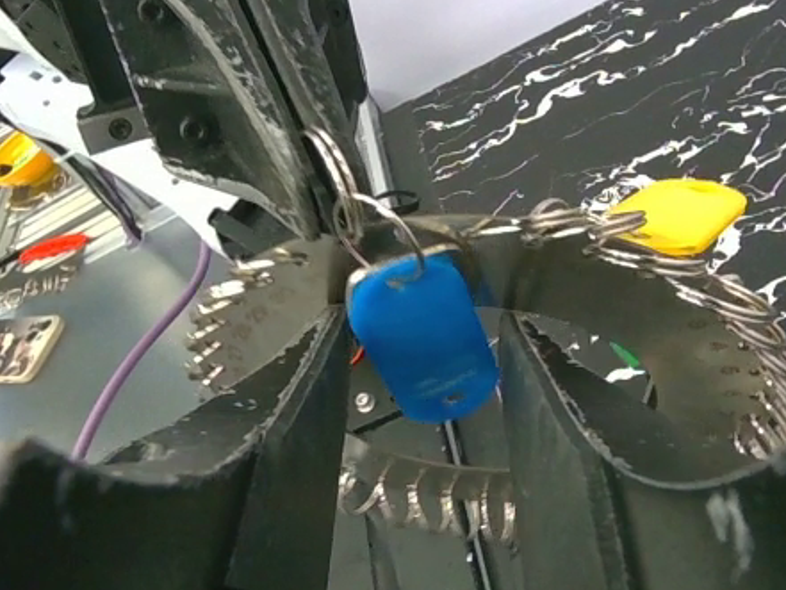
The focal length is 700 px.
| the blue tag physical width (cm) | 2.2 |
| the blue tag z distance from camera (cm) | 12.7 |
